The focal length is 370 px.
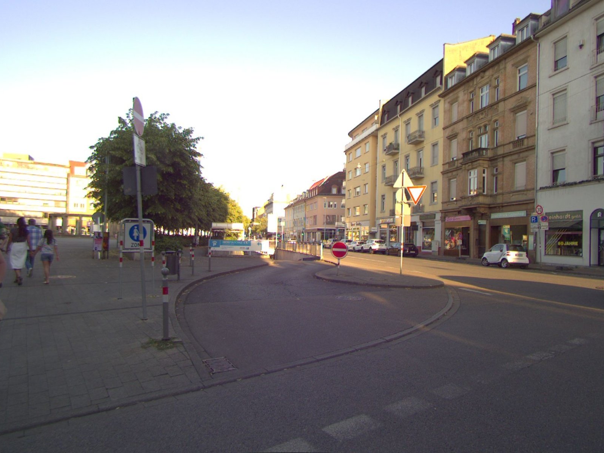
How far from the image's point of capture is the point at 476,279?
46.5 ft

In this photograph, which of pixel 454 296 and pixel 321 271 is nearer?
pixel 454 296

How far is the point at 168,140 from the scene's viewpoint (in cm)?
1804

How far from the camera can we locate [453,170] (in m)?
36.5

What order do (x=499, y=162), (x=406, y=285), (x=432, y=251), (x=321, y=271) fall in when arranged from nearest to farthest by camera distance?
(x=406, y=285)
(x=321, y=271)
(x=499, y=162)
(x=432, y=251)

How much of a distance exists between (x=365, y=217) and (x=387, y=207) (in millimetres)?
7482

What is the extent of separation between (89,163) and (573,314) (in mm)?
20786

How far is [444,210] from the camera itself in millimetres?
37804

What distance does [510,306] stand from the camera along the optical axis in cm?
880

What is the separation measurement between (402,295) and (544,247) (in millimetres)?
21811

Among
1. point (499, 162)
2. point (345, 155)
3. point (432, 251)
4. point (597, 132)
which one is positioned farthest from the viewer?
point (345, 155)

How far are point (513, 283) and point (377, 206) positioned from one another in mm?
40659

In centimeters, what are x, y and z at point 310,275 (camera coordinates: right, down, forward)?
(30, 174, 1372)

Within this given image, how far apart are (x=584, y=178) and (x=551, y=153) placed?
329cm

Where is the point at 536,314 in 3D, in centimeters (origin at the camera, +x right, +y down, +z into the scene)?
(488, 176, 790)

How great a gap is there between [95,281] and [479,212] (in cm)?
3096

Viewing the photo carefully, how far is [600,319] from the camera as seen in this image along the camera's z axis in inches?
292

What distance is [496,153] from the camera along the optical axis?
3071 centimetres

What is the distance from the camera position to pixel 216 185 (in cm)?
5125

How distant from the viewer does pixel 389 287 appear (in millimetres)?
11439

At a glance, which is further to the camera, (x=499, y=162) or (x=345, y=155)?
(x=345, y=155)

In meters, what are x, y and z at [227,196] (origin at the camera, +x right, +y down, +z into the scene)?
(-10.85, -4.09, 53.29)
